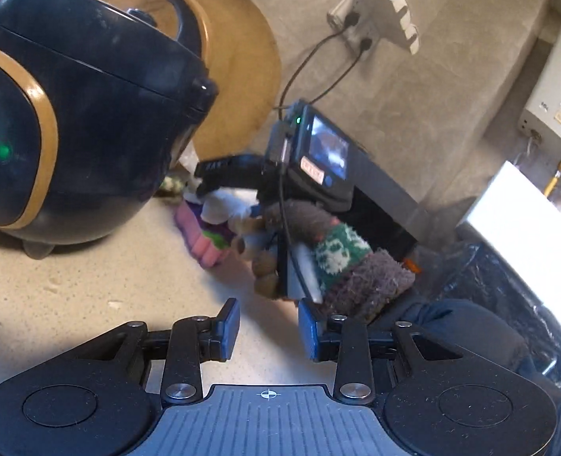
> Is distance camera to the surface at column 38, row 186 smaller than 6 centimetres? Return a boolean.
false
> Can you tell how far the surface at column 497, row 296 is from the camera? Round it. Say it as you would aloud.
fifty centimetres
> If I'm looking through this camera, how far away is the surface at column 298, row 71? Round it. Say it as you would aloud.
fifty-nine centimetres
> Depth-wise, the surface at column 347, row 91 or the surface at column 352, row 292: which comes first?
the surface at column 352, row 292
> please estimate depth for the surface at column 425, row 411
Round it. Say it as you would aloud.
five centimetres
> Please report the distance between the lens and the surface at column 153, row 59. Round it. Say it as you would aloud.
thirteen centimetres
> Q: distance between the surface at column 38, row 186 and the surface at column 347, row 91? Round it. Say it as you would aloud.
eighty-one centimetres
